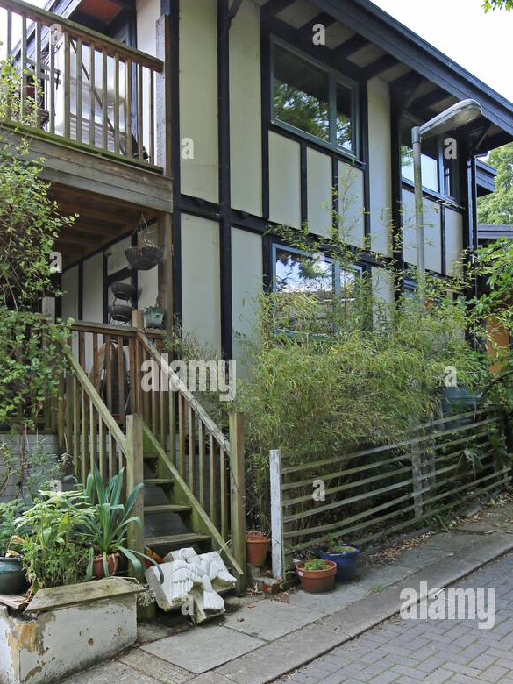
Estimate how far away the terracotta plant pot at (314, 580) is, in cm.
465.6
